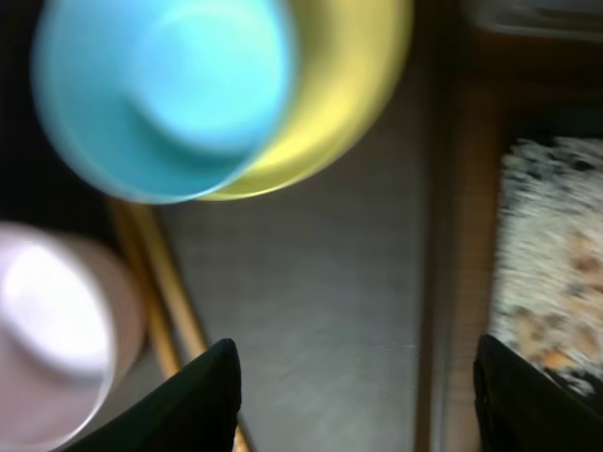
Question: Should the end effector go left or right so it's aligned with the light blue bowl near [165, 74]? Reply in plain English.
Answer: Left, as far as I can tell.

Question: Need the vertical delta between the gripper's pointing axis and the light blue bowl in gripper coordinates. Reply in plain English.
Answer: 2.1 inches up.

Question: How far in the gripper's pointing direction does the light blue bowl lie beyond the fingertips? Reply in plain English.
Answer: Around 6.8 inches forward.

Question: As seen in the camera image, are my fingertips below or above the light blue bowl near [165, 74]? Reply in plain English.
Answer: The fingertips appear below the light blue bowl near [165, 74] in the camera image.

